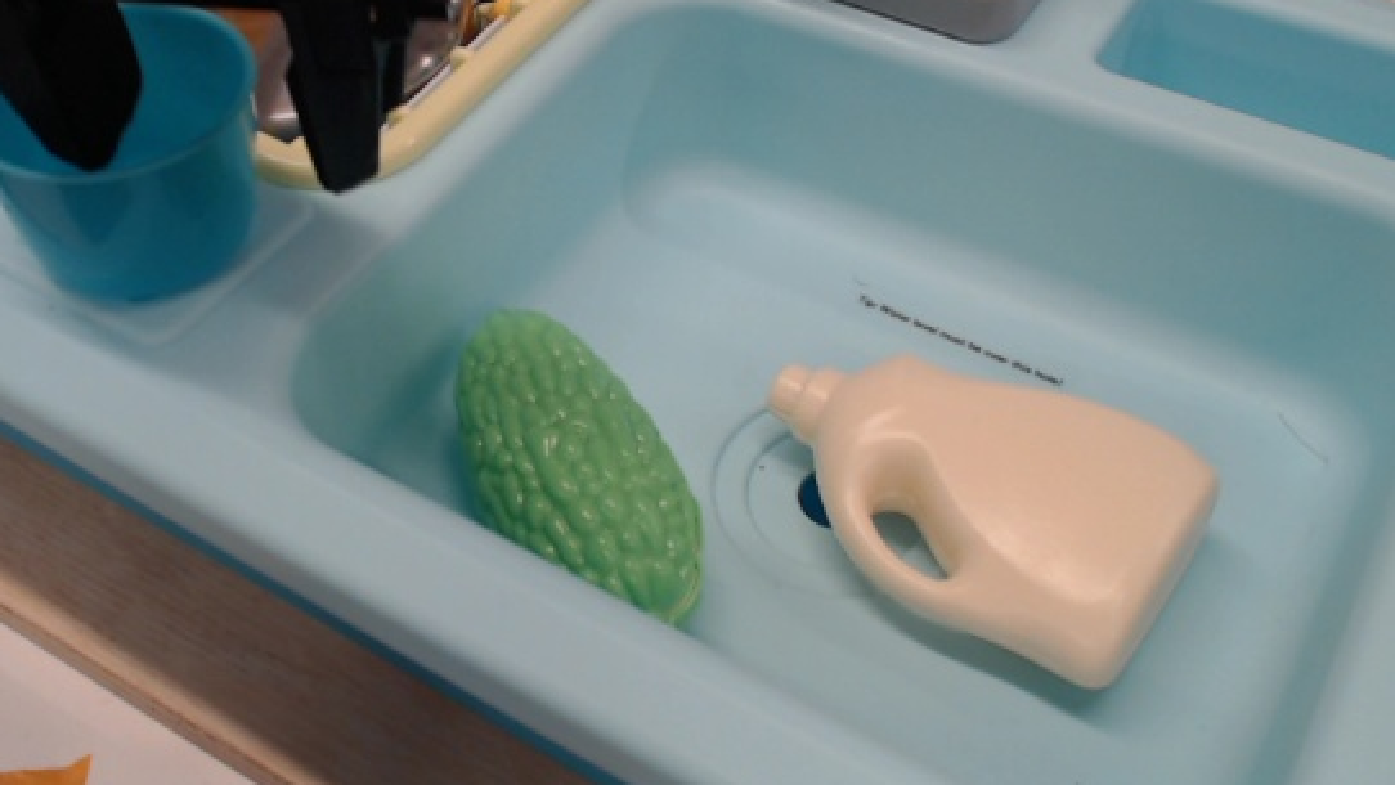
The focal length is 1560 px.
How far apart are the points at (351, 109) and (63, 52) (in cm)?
5.8
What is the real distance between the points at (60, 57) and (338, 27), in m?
0.062
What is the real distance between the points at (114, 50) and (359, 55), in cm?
7.0
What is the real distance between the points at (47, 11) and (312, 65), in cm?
5.3
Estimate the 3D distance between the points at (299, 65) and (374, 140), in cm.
2.2
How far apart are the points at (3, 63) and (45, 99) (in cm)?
1.0
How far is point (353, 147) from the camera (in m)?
0.287
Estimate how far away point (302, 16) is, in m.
0.262
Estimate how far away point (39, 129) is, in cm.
29.6
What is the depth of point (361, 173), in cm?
29.3
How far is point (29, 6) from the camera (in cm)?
27.4
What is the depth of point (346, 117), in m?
0.280
